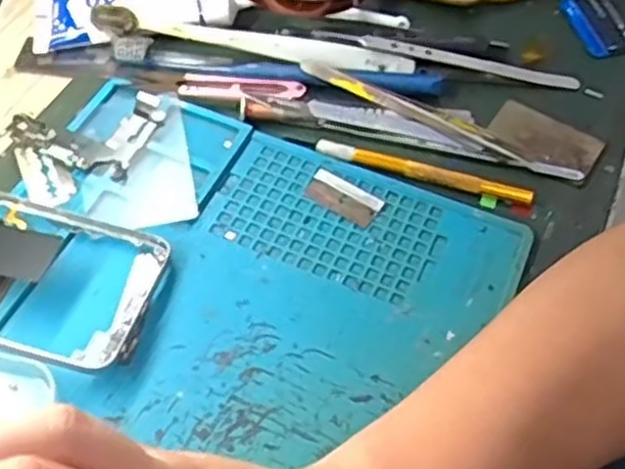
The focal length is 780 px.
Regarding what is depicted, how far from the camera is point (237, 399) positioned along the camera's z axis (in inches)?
13.43

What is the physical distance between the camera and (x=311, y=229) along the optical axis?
391 mm

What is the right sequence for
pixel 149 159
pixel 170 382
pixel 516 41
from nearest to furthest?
pixel 170 382
pixel 149 159
pixel 516 41

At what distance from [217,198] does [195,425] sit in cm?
11.9

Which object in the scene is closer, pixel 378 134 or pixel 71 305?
pixel 71 305

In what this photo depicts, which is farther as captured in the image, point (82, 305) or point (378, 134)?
point (378, 134)

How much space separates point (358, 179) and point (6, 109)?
0.203 m

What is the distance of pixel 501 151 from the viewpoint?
415mm

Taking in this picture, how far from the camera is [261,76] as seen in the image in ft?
1.457

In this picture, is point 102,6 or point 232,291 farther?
point 102,6

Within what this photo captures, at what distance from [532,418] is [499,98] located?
0.225 metres

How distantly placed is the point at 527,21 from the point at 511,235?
16.5cm

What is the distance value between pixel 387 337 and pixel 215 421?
0.277ft

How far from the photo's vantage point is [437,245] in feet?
1.263

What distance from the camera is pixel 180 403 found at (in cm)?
34.1

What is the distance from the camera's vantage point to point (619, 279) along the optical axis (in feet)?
1.029

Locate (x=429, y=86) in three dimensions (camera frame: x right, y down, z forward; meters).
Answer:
(0.067, -0.084, 0.438)

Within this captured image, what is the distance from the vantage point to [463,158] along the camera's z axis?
16.38 inches

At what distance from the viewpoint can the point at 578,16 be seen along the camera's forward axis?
0.485 m

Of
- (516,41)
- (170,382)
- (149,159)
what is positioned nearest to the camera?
(170,382)

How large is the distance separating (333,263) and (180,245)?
2.95 inches

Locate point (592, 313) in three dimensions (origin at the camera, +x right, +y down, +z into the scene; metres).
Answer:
(0.111, 0.031, 0.304)

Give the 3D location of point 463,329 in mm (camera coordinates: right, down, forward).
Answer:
(70, 44, 358)
